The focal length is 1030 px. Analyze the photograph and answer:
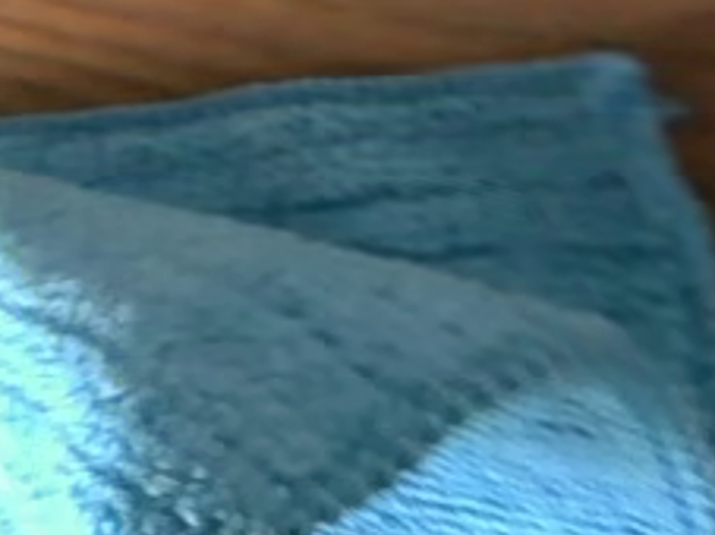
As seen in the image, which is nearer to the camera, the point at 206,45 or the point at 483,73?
the point at 483,73

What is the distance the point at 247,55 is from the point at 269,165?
0.018 metres

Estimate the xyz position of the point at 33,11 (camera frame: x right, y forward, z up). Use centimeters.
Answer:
(-5.7, 17.7, 4.6)

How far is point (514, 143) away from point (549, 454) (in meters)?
0.037

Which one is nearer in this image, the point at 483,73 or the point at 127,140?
the point at 483,73

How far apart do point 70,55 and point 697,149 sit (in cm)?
10.2

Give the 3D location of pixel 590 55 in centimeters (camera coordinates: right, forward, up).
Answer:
(2.5, 12.3, 2.3)

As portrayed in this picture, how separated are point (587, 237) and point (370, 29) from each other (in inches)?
1.54

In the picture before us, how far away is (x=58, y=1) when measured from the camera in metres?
0.173

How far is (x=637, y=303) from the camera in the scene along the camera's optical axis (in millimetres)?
124

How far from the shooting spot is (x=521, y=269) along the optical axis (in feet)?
0.427

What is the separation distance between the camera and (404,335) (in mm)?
120

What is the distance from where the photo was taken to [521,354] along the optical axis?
0.394ft

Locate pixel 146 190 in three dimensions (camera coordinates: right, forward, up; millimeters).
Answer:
(-33, 158, 12)

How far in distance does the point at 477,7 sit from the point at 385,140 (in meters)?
0.019

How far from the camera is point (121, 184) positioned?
16.1cm

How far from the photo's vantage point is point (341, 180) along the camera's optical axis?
0.460ft

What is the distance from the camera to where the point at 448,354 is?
11.8cm

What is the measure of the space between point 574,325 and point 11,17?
0.379 feet

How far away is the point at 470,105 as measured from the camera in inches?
5.15
